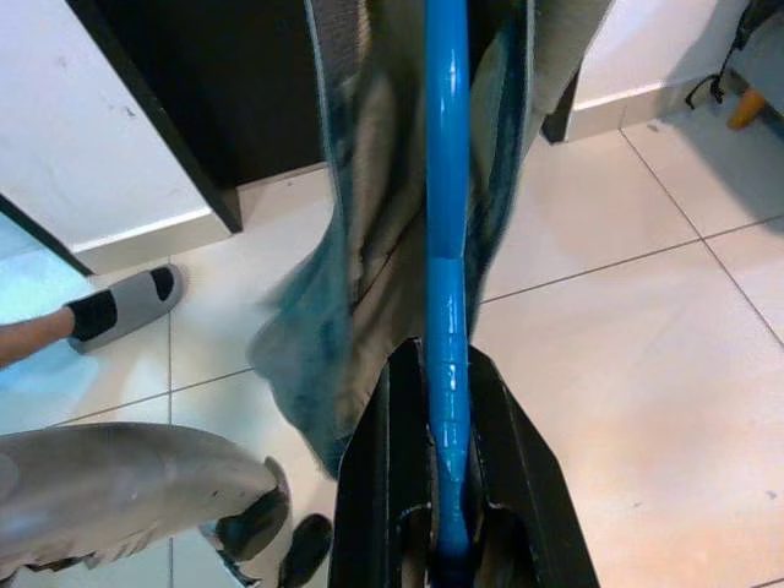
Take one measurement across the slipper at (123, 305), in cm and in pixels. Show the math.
Real span: about 10.1 cm
Edges: (114, 284), (134, 329)
Span in the image = sqrt((134 - 114)^2 + (329 - 284)^2) = 49 px
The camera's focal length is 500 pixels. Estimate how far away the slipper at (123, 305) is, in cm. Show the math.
Depth = focal length * real span / span in the image = 500 * 10.1 / 49 = 103.1 cm
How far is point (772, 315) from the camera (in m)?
0.871
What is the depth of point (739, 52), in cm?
93.0
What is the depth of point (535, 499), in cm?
6.5
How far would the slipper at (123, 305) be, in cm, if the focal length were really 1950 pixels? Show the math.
Depth = focal length * real span / span in the image = 1950 * 10.1 / 49 = 401.9 cm
